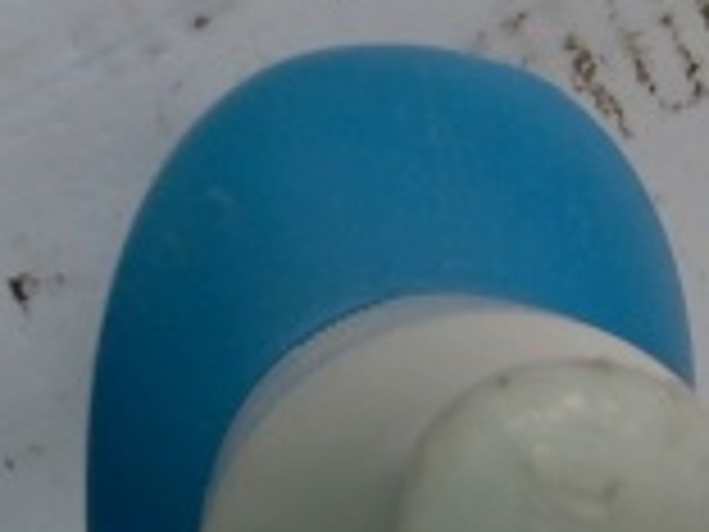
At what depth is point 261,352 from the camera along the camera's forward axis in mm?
69

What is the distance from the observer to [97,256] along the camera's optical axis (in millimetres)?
233

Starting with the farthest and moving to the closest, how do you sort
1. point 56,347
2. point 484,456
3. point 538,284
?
point 56,347
point 538,284
point 484,456

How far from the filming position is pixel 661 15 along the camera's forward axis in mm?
247

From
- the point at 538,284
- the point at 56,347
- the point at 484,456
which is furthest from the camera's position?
the point at 56,347

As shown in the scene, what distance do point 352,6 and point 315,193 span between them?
173mm

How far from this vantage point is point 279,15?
235 mm

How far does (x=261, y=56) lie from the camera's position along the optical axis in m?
0.23

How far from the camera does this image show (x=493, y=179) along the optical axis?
7.5 cm

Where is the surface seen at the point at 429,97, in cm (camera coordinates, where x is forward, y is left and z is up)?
(7.9, -0.6, 1.3)

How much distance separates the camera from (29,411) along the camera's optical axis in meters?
0.23

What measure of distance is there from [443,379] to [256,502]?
1.3cm

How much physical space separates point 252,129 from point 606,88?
0.607 ft

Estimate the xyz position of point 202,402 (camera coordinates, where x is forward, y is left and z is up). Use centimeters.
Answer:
(7.0, 1.1, -1.0)

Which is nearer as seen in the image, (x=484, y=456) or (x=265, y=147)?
(x=484, y=456)

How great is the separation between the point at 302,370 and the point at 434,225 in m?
0.02

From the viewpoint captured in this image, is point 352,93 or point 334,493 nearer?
point 334,493

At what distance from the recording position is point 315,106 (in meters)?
0.08

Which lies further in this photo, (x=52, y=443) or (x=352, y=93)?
(x=52, y=443)

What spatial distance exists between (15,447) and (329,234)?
0.19m

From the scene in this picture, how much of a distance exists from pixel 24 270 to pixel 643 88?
0.510ft

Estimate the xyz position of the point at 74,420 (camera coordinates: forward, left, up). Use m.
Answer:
(0.235, 0.068, -0.038)

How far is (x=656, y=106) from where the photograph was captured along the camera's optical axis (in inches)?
9.78
